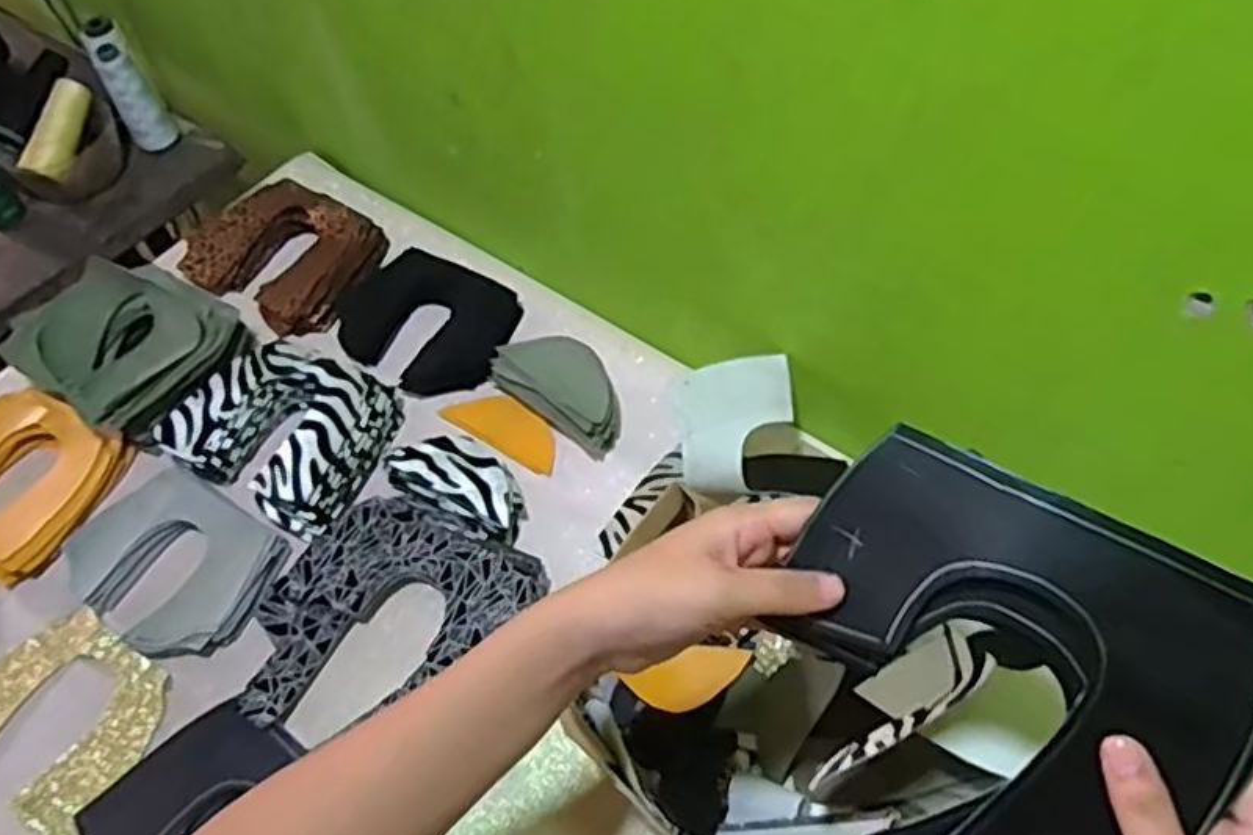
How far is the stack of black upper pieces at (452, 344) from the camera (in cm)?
81.6
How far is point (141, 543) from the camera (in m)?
0.681
